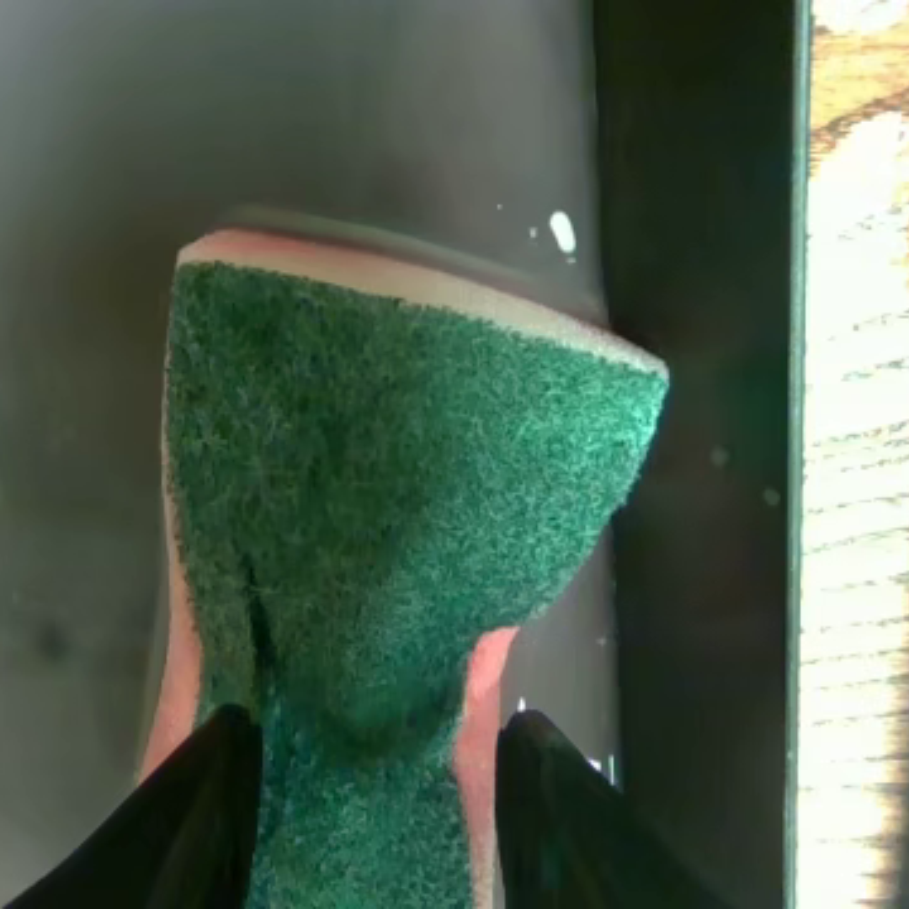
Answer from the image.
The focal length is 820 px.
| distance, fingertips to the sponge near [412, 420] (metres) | 0.040 |
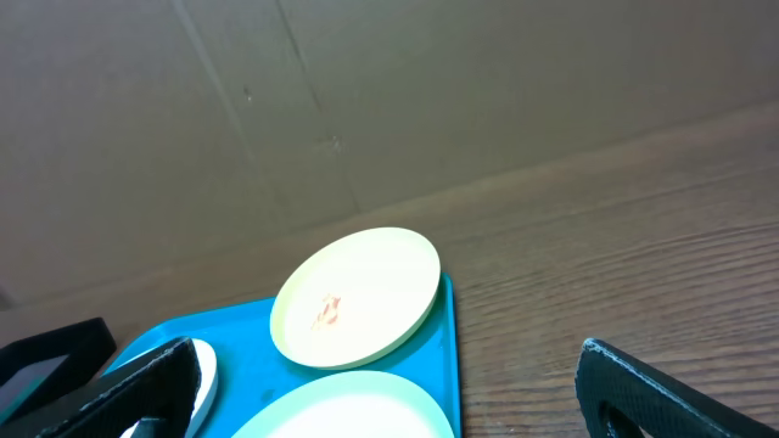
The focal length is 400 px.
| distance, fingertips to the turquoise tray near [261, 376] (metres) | 0.331 |
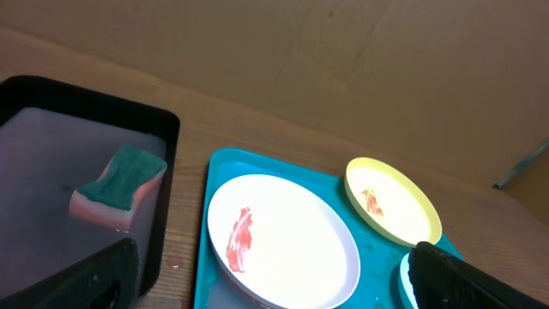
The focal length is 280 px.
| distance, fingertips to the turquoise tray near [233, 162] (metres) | 0.330 |
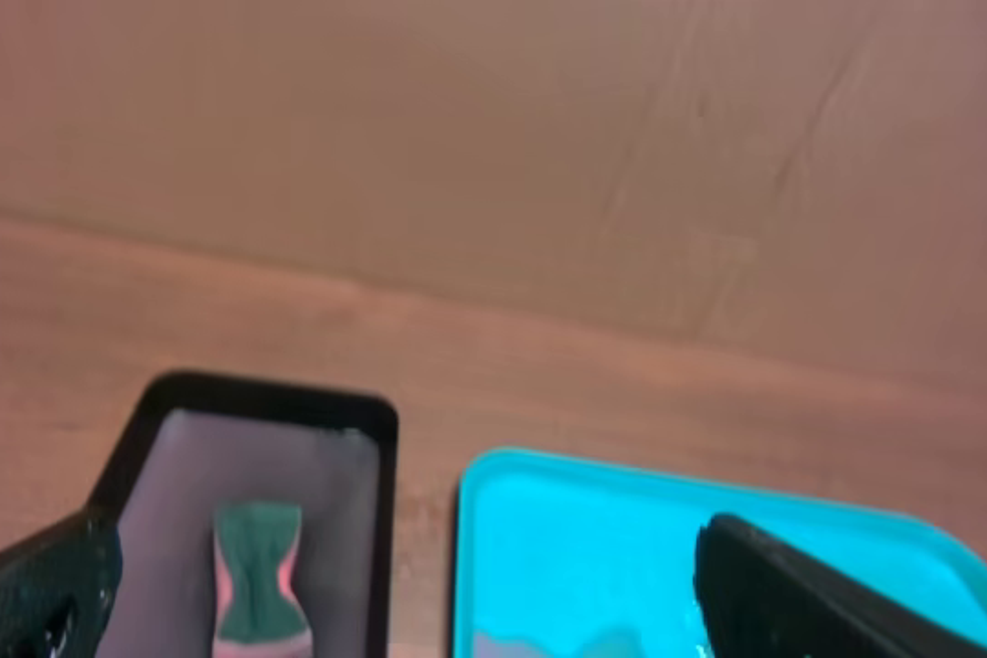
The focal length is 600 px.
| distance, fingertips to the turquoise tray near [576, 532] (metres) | 0.379 |
